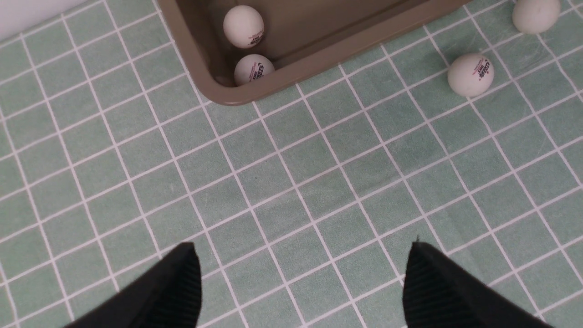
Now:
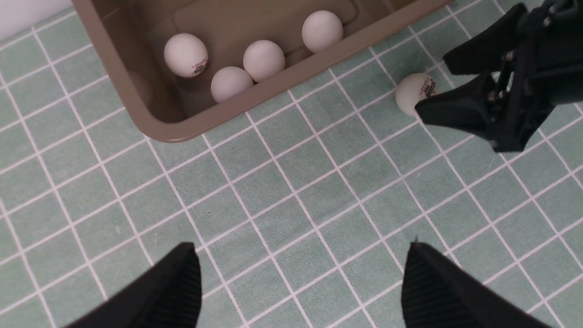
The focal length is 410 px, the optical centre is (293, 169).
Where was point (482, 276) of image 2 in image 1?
[522, 259]
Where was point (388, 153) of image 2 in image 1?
[435, 132]
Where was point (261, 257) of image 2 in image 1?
[303, 223]
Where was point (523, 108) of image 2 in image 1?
moved
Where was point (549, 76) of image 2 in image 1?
moved
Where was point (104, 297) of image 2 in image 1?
[155, 248]
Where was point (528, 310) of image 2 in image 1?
[568, 296]
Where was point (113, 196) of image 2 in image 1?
[168, 156]
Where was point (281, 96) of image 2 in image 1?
[332, 70]
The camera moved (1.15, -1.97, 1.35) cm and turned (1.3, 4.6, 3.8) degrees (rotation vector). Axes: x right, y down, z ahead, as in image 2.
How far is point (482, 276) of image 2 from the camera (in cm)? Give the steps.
Same point in image 1: (522, 259)
Lens distortion: small
Without the rotation = (522, 259) rotated by (-1.3, -4.6, -3.8) degrees = (487, 251)
Shift in y = 251 - 276 = -25 px
Pixels from centre = 251 - 169 = 82 px
Depth = (focal length * move down - pixels from centre * move ahead) / shift = (410 * (-1.97) - 82 * 1.35) / (-25) = (-807.7 - 110.7) / (-25) = -918.4 / (-25) = 36.7 cm
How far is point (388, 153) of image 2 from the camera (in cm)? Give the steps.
Same point in image 1: (435, 132)
Lens distortion: small
Without the rotation = (435, 132) rotated by (-1.3, -4.6, -3.8) degrees = (396, 134)
Shift in y = 134 - 153 = -19 px
Pixels from centre = 134 - 169 = -35 px
Depth = (focal length * move down - pixels from centre * move ahead) / shift = (410 * (-1.97) - (-35) * 1.35) / (-19) = (-807.7 - (-47.25)) / (-19) = -760.45 / (-19) = 40.0 cm
